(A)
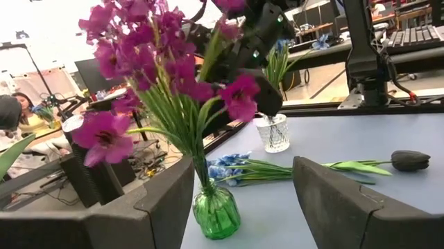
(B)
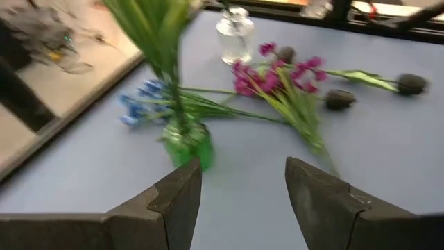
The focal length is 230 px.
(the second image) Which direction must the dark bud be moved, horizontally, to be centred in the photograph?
Left
